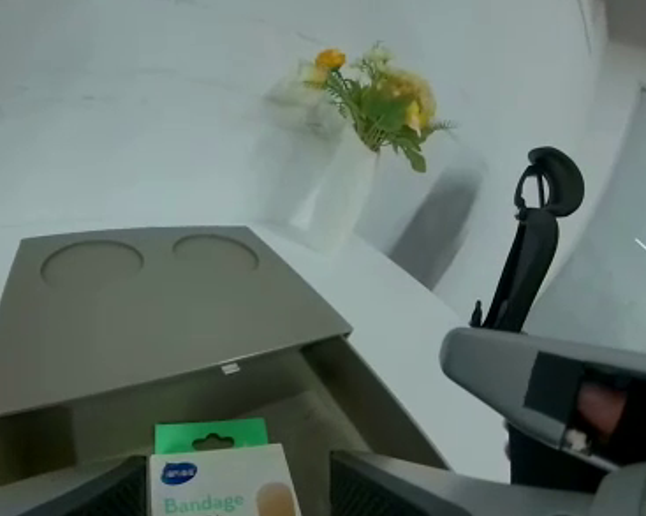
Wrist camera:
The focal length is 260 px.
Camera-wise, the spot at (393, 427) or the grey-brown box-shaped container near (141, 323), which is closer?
The grey-brown box-shaped container near (141, 323).
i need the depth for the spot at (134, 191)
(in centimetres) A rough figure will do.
About 31 centimetres.
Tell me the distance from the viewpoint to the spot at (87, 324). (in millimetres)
About 102 millimetres.
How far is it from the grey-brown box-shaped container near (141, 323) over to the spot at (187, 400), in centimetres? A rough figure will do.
About 6 centimetres.
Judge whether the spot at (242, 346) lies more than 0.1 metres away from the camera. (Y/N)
Y.
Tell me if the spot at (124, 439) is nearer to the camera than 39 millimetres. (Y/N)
N.
